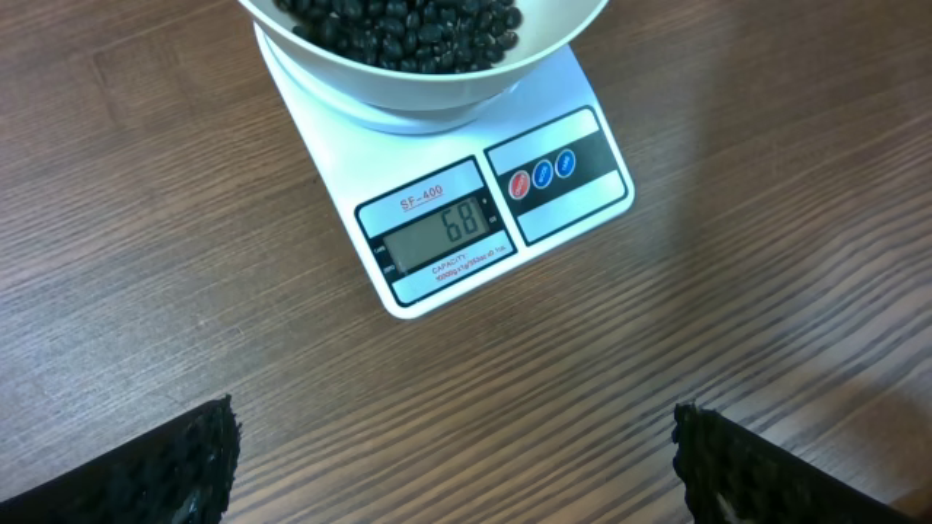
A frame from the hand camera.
- From where this photo was taken, how far away is the bean-filled bowl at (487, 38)?
- 22.7 centimetres
- How far the fingers are from the white scale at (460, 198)?
- 16.1 centimetres
- Across and up/down, how far is the bean-filled bowl from where the TCP is pointing?
- Right: 0.9 centimetres / up: 7.0 centimetres
